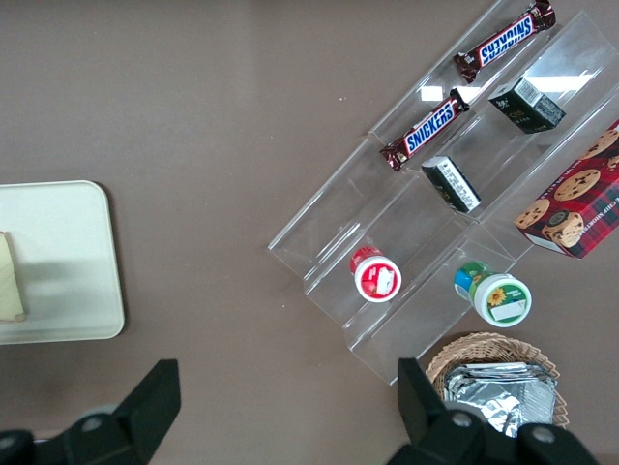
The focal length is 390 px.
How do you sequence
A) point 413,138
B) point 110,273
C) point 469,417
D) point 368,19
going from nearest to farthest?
point 469,417 < point 413,138 < point 368,19 < point 110,273

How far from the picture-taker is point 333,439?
2.141 feet

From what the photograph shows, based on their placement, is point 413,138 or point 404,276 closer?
point 413,138

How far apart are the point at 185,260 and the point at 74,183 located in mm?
199

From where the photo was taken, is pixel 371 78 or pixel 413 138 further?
pixel 371 78

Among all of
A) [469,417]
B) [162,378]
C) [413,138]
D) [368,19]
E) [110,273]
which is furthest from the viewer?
[110,273]

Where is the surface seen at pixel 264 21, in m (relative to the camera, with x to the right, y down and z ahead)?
(-0.073, -0.297, 0.551)

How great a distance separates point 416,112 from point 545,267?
0.313 metres

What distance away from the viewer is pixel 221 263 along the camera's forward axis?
605 mm

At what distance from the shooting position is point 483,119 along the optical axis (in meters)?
0.561

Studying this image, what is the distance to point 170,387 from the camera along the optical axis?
12.9 centimetres

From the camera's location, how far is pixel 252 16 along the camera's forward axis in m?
0.550

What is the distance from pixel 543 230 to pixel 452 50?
0.292 m

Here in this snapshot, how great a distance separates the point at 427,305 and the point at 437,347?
135mm

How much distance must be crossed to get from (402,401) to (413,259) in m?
0.485

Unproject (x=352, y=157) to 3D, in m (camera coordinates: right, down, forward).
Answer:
(0.055, -0.108, 0.573)

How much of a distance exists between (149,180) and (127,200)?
1.82 inches

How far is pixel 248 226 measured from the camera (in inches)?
23.47

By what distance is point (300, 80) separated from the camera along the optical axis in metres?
0.561

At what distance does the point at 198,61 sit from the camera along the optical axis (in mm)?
559

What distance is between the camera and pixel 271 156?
1.898 feet

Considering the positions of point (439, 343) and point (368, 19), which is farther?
point (439, 343)

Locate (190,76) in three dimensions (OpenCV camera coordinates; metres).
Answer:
(-0.183, -0.224, 0.562)
